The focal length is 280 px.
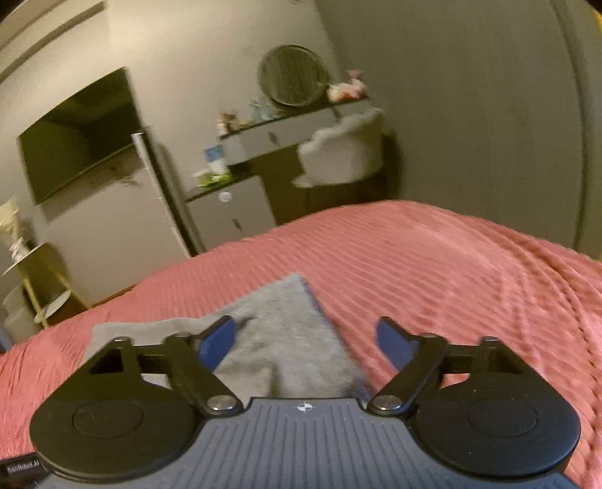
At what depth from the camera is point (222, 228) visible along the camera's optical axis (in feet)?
4.793

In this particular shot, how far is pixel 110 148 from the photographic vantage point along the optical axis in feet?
4.531

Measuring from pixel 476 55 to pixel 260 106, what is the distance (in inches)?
49.25

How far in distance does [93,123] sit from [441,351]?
2.063 metres

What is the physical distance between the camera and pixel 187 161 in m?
1.582

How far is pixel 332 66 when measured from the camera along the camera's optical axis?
5.283 feet

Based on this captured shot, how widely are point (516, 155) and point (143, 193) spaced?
2.032 meters

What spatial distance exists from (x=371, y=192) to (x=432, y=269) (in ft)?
5.019

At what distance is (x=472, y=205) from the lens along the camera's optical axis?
105.9cm

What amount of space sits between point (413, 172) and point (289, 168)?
683 mm

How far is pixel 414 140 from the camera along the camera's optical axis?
1.271m

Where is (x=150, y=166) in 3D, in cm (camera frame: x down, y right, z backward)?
(-51.4, -88.0, -134.6)

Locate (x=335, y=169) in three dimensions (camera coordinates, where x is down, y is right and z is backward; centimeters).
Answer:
(-43.2, 14.4, -133.1)

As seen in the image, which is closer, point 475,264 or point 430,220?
point 475,264

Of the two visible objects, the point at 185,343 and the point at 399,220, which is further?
the point at 399,220

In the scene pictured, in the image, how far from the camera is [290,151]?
145.1 centimetres

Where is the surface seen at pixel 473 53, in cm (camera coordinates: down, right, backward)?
(-71.4, 58.7, -65.5)

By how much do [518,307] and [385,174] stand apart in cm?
156.5

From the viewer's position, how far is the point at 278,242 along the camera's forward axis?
1.874ft

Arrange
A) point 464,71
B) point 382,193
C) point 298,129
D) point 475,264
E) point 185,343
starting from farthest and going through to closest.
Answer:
point 382,193 > point 298,129 > point 464,71 > point 475,264 > point 185,343

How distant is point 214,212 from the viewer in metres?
1.416

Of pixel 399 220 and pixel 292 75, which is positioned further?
pixel 292 75

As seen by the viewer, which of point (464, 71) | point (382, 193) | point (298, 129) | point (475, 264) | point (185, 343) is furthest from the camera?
point (382, 193)
